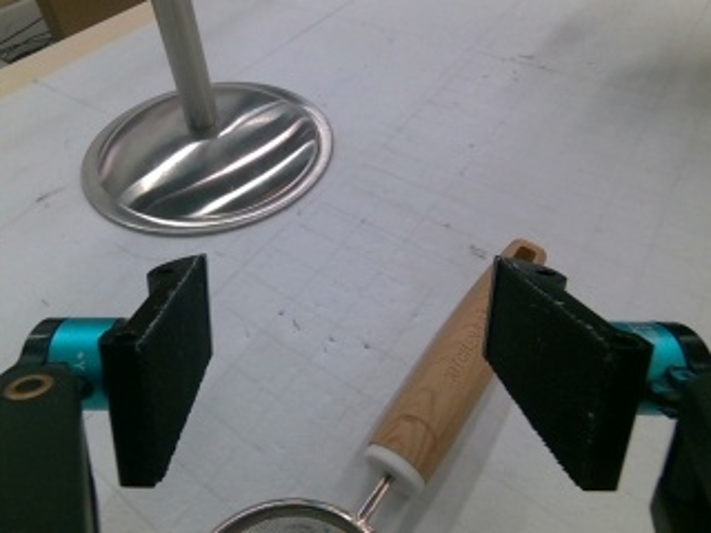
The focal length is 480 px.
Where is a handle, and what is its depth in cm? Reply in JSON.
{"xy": [432, 405], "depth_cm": 15.8}
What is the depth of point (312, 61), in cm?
35.7
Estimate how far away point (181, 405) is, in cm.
8.6
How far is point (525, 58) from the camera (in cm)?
34.4
